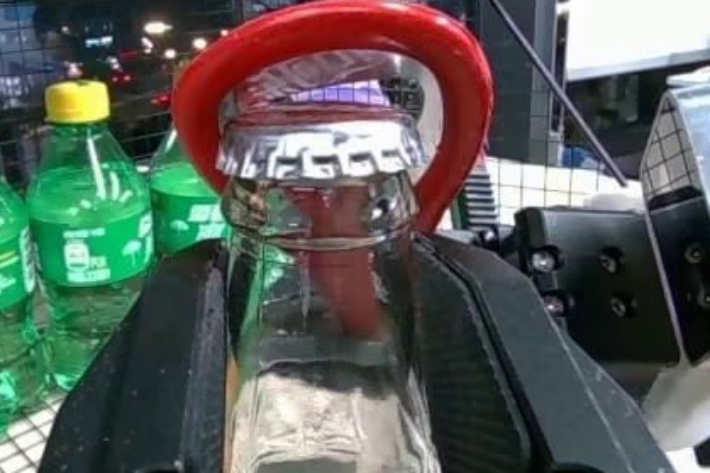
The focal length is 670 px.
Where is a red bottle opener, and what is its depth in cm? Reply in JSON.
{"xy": [238, 66], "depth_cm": 9.3}
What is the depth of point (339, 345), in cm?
9.7
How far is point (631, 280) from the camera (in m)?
0.14
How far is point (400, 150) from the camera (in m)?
0.09
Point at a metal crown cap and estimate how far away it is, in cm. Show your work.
Location: (310, 141)
Opposite edges: (221, 142), (421, 142)
Span in pixels = 421 - 221 = 200 px
Physical span: about 2.8 cm
Depth = focal length * physical span / span in pixels = 670 * 2.8 / 200 = 9.4 cm
